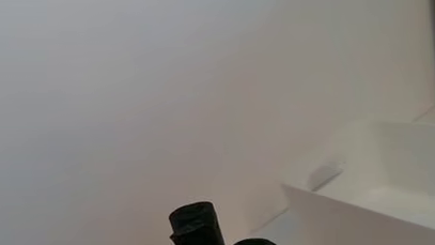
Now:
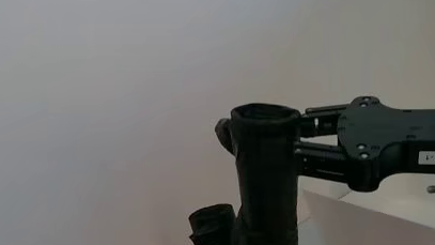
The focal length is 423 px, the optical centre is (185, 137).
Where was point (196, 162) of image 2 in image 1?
[173, 157]
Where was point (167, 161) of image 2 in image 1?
[144, 157]
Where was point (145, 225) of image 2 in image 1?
[123, 223]
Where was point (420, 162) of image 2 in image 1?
moved
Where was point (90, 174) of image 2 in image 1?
[65, 174]
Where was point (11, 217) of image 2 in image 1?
out of view
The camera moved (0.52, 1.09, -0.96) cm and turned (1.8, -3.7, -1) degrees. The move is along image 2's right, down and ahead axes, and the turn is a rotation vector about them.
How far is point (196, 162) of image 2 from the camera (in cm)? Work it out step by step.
In image 1: (173, 157)
Lens distortion: small
With the camera's turn undone = (173, 157) rotated by (-1.8, 3.7, 1) degrees = (200, 170)
Parallax in y = 170 - 162 = 8 px, too small to triangulate
Depth ~ 56.4 cm
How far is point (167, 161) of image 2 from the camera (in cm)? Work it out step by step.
In image 1: (144, 157)
Lens distortion: small
With the camera's turn undone = (144, 157) rotated by (-1.8, 3.7, 1) degrees = (171, 170)
Parallax in y = 170 - 161 = 9 px, too small to triangulate
Depth ~ 54.3 cm
